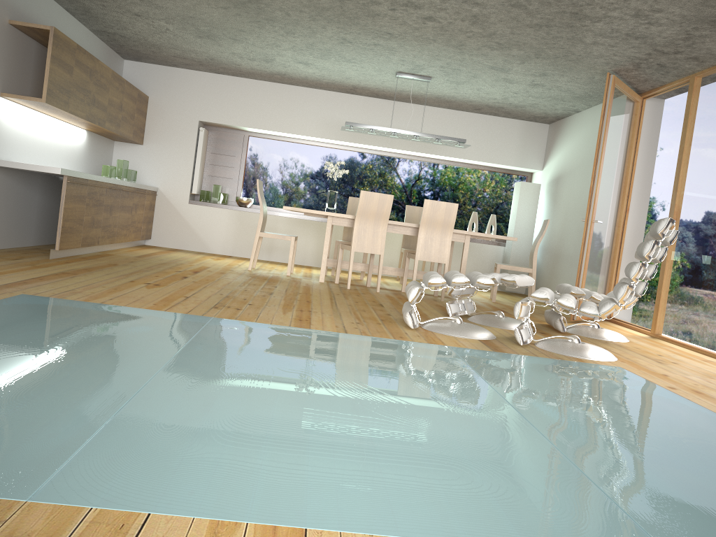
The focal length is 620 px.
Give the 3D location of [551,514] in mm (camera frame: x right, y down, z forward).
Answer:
(490, 671, 1570)

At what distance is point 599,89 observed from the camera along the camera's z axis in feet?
21.7

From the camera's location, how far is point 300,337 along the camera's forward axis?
3445 mm

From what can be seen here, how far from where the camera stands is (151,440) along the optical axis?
1696mm

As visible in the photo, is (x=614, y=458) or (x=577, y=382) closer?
(x=614, y=458)

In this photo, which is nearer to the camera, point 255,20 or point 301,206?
point 255,20

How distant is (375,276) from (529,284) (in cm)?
345

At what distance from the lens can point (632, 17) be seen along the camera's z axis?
4560 millimetres

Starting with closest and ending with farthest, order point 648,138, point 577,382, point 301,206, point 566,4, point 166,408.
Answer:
point 166,408, point 577,382, point 566,4, point 648,138, point 301,206

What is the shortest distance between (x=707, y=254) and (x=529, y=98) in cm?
306

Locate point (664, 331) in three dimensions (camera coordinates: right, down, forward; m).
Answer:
(2.79, 0.75, 5.64)

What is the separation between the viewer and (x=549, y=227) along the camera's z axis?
8319 millimetres

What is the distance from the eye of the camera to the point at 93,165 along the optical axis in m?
7.75

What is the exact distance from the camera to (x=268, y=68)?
7730 mm

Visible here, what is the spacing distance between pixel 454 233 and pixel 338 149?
302cm

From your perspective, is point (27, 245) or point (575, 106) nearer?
point (27, 245)

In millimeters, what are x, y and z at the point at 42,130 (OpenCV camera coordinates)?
(-3170, -1200, 6223)

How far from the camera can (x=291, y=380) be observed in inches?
98.9

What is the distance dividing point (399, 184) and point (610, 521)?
7.75 meters

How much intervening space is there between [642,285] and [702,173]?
123 cm

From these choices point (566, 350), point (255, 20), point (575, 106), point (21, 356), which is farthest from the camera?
point (575, 106)

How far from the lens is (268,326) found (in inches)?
144

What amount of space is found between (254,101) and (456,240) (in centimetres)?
366
